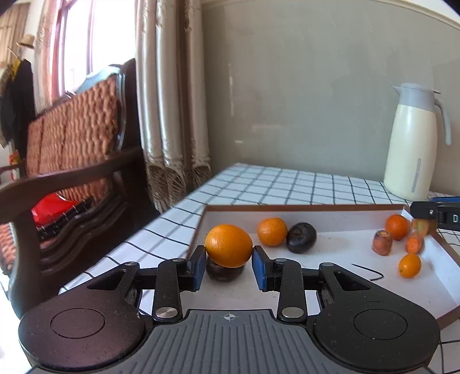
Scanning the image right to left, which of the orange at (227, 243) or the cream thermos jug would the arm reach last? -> The orange
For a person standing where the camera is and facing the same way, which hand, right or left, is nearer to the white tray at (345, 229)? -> Right
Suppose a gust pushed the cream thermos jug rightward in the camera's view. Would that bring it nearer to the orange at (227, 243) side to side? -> No
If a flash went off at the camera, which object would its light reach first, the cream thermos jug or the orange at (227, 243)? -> The orange
